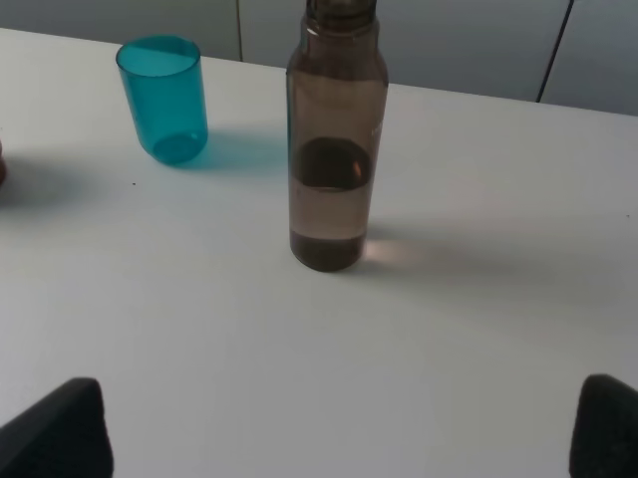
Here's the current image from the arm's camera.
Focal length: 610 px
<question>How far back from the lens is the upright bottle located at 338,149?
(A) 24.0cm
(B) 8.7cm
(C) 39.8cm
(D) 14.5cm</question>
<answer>(C)</answer>
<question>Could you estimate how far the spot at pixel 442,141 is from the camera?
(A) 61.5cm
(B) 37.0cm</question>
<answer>(A)</answer>
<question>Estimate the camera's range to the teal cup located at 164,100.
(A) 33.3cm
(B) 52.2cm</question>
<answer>(B)</answer>
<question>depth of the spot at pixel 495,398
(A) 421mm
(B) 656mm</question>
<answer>(A)</answer>
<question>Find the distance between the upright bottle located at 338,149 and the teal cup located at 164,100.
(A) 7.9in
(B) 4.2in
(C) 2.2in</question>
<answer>(A)</answer>
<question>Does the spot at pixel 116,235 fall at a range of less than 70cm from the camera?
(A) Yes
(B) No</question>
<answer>(A)</answer>
